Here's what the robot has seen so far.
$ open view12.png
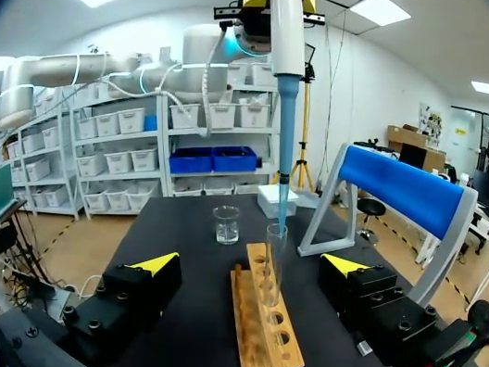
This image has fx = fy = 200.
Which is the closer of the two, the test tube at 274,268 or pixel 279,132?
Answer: the test tube at 274,268
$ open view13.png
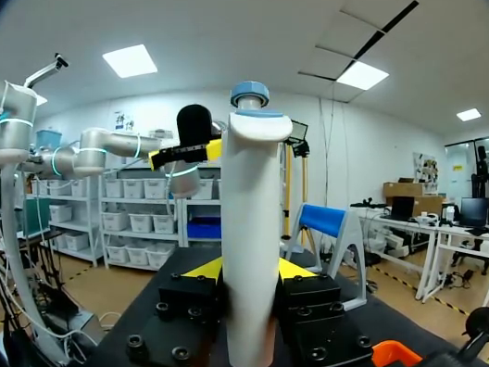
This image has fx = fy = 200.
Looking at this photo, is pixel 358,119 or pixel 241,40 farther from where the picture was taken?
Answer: pixel 358,119
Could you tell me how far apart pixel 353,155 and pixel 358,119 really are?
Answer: 71cm
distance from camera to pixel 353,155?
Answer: 291cm
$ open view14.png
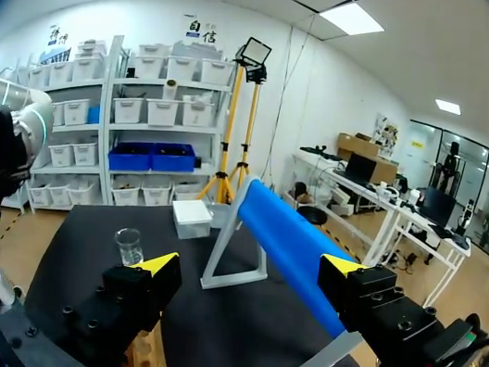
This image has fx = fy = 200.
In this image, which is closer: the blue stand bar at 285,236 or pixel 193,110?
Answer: the blue stand bar at 285,236
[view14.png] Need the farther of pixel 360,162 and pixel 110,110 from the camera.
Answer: pixel 360,162
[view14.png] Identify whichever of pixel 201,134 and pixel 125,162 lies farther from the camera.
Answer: pixel 201,134
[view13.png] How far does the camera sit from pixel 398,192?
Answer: 262cm
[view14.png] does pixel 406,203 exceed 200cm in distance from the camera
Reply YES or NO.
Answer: NO
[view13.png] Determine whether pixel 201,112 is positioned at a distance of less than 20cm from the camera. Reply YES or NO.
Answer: NO
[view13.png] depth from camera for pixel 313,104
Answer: 288cm
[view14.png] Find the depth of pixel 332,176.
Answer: 185cm
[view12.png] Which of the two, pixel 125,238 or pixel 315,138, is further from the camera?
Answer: pixel 315,138
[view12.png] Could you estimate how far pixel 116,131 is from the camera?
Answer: 167cm
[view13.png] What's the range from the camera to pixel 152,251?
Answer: 204cm
